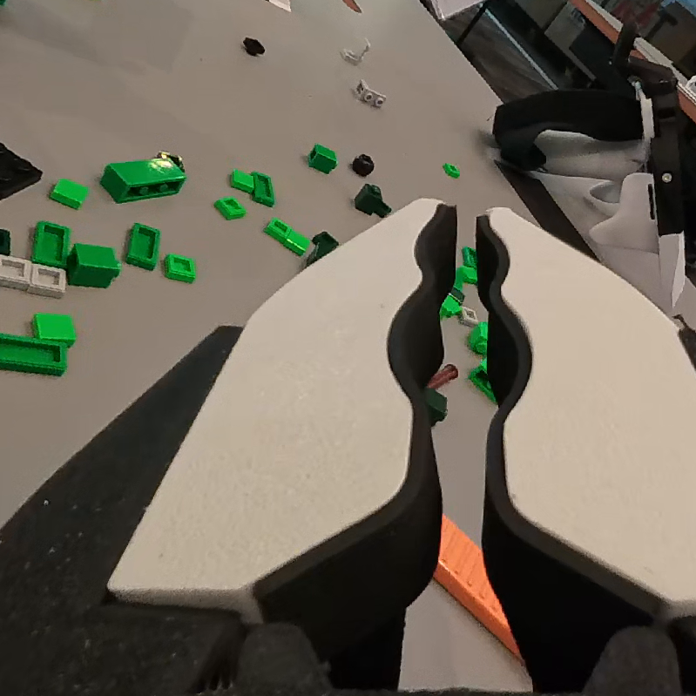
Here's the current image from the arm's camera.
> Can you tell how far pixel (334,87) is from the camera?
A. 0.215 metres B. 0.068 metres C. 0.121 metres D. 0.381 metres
D
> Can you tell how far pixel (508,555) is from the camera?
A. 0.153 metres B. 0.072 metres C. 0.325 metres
B
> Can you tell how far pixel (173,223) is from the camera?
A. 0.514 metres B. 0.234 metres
B
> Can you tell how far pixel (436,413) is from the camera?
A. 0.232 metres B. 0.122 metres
A
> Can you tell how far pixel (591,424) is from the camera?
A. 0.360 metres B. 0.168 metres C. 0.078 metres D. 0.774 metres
C
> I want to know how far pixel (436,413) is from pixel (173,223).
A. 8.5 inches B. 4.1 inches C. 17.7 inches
B
